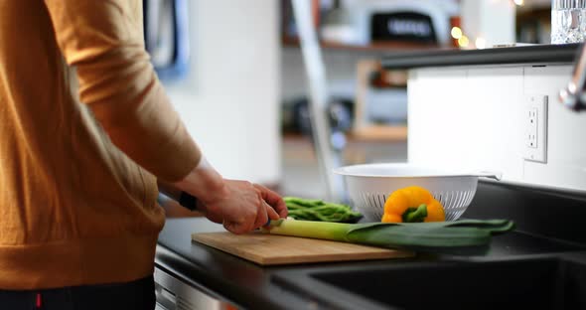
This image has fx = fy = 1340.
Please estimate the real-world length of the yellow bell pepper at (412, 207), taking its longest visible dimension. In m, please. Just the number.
0.09

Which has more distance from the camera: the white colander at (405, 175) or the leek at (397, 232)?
white colander

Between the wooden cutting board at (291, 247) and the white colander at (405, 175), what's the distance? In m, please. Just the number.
0.38

